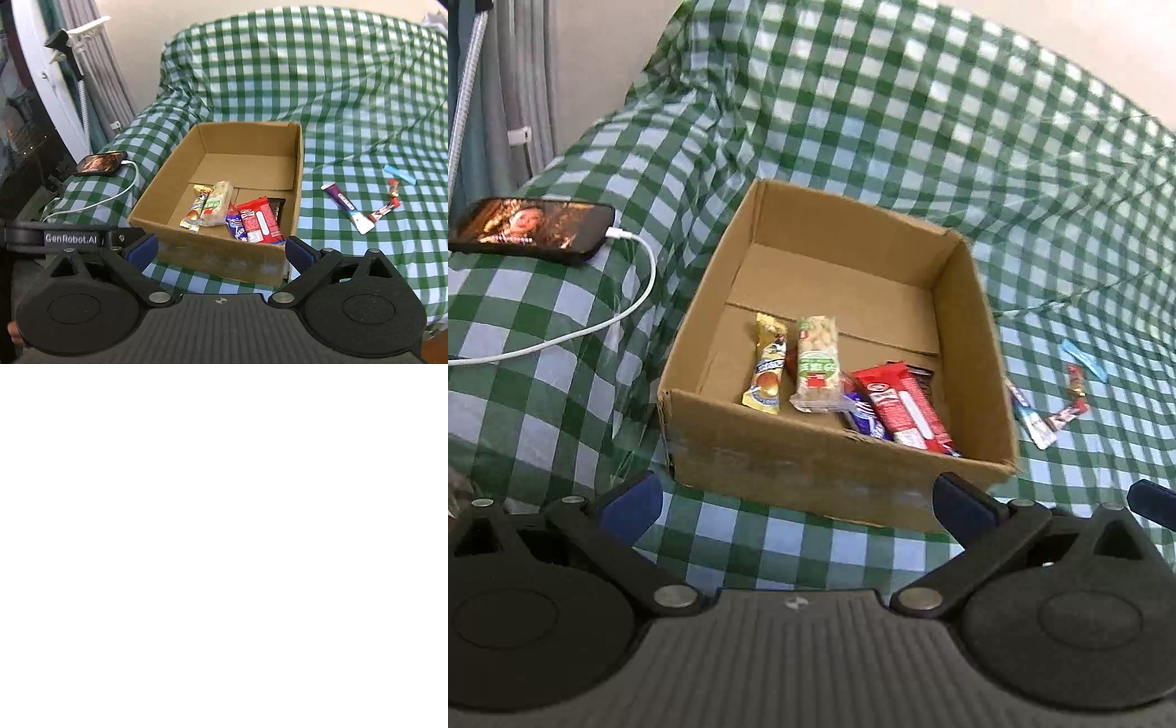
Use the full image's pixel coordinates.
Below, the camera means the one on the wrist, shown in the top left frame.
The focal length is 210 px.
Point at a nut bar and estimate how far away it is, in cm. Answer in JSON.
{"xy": [217, 207], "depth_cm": 39.6}
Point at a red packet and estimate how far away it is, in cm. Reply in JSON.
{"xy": [259, 223], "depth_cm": 36.7}
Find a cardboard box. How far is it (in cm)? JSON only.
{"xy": [240, 179], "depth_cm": 50.5}
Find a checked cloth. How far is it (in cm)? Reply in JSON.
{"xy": [350, 98], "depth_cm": 49.4}
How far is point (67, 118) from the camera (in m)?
0.862
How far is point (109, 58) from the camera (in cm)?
80.8
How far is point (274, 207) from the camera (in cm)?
40.2
